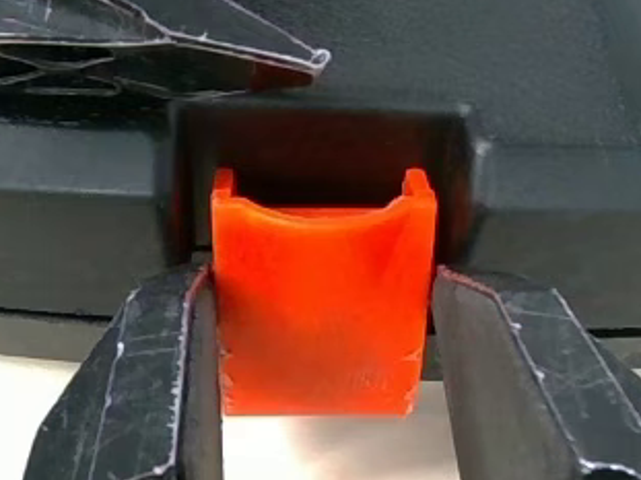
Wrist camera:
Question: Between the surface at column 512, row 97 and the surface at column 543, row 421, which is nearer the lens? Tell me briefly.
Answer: Going with the surface at column 543, row 421.

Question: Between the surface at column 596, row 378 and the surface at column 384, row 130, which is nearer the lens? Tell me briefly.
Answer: Going with the surface at column 596, row 378.

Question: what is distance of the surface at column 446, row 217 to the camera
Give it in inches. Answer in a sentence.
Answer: It's 4.3 inches away.

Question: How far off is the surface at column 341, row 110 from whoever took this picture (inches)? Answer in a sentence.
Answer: It's roughly 4.0 inches from the lens.

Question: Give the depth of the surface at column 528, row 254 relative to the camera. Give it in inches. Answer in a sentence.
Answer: It's roughly 4.1 inches from the lens.

